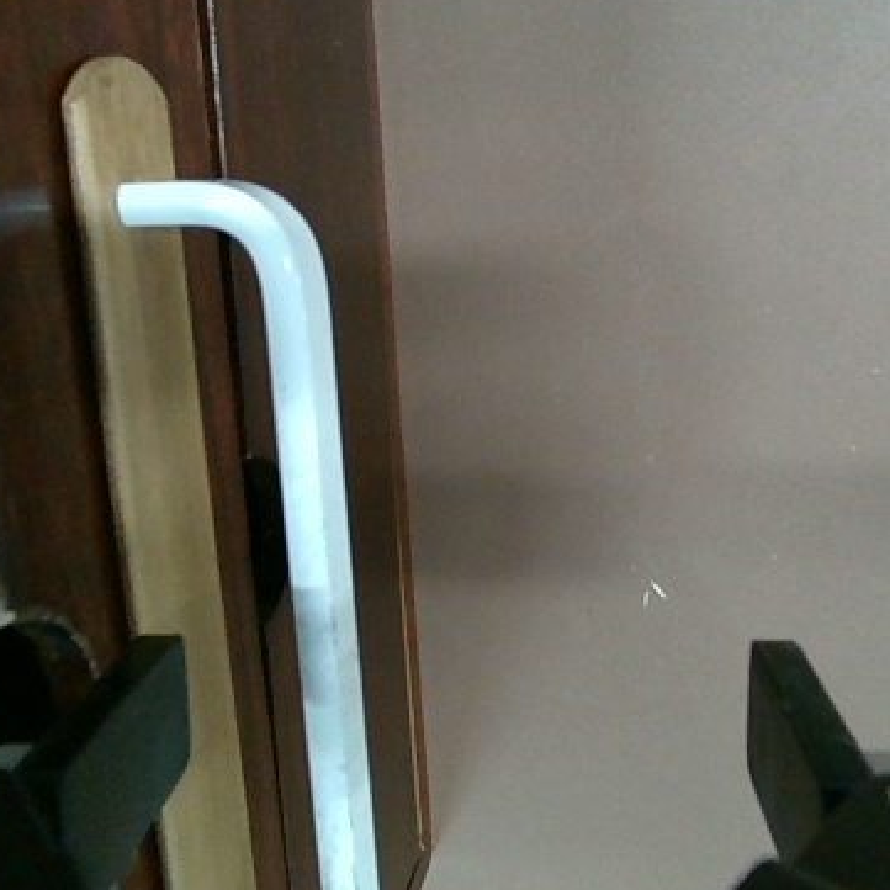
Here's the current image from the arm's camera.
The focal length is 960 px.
Please report the left/right offset of the white U-shaped handle at (255, 215) from the gripper. Measure in meters. Return JSON. Count right as positive. -> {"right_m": -0.03}
Need depth of the white U-shaped handle at (255, 215) from the camera. Measure in meters. Return JSON. -> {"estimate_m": 0.15}
Teleop check: in the wrist view, should I jog up or down to line up with the white U-shaped handle at (255, 215), and how far, in meters? Return JSON. Use signs: + is down. -> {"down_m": -0.08}
